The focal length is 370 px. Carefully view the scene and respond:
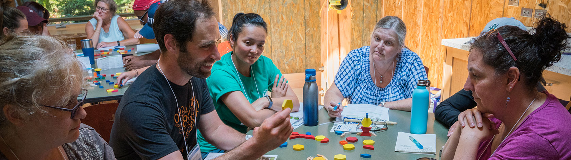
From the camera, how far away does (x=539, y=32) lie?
4.04 ft

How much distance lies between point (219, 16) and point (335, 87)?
2703 millimetres

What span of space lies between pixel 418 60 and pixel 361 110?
0.69 metres

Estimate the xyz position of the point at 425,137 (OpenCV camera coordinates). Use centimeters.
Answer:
(66, 27, 176)

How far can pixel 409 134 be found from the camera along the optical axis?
180 cm

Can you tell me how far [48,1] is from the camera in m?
5.98

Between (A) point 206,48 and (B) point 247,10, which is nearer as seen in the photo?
(A) point 206,48

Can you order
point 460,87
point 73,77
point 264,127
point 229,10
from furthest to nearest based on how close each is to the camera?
point 229,10 → point 460,87 → point 264,127 → point 73,77

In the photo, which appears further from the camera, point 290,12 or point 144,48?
point 290,12

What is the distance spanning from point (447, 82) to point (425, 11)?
942 mm

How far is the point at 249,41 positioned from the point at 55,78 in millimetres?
1327

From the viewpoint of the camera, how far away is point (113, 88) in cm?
277

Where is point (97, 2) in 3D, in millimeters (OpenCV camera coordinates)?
(-2440, -1013, 4828)

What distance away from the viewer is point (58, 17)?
20.2 ft

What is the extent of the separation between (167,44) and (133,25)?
210 inches

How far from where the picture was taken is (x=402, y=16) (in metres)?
4.89

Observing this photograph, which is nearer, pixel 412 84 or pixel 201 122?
pixel 201 122

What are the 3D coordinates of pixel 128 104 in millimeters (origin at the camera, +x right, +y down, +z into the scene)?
(-576, 92, 1368)

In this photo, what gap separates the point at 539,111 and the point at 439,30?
3.36 m

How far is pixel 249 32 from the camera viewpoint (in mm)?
2256

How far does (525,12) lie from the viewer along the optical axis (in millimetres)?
3479

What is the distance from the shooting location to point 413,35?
16.0 feet

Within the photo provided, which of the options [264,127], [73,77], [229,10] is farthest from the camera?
[229,10]
